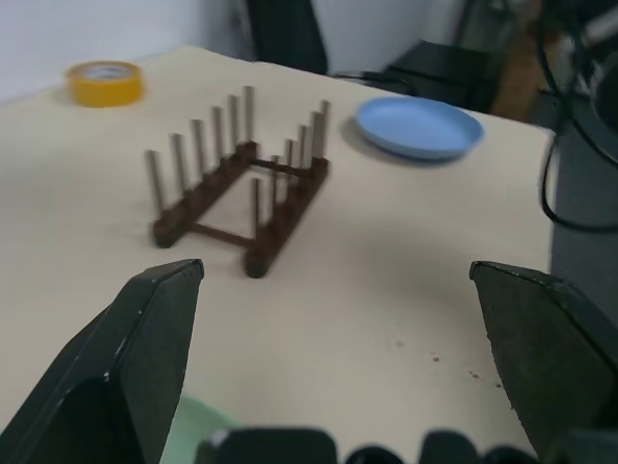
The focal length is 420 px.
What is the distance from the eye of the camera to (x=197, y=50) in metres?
0.859

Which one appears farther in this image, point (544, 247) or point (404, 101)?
point (404, 101)

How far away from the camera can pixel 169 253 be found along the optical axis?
0.381m

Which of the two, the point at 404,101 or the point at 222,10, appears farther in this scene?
the point at 222,10

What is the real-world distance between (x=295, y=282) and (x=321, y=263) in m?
0.034

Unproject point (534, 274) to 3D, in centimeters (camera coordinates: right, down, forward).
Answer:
(4.7, 0.9, 8.5)

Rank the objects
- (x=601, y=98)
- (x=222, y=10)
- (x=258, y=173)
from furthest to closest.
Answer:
(x=222, y=10) → (x=258, y=173) → (x=601, y=98)

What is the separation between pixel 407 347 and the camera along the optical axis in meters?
0.316

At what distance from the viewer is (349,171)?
51.7 cm

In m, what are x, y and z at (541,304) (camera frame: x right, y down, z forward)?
(0.044, 0.014, 0.077)

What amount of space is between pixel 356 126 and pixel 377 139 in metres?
0.082

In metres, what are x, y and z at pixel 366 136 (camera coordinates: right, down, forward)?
(0.082, -0.137, 0.597)

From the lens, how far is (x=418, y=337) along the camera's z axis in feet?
1.058

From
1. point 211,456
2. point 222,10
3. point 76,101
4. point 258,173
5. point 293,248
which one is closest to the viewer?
point 211,456

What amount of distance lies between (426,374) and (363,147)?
13.85 inches

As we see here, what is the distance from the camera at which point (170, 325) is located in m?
0.080

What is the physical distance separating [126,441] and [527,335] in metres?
0.075

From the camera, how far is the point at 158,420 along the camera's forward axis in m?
0.072

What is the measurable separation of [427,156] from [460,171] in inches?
1.80

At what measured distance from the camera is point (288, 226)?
0.394 m

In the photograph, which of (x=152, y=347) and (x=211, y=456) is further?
(x=152, y=347)

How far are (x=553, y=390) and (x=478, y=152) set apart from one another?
56.3 cm

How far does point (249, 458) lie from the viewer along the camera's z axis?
46 millimetres
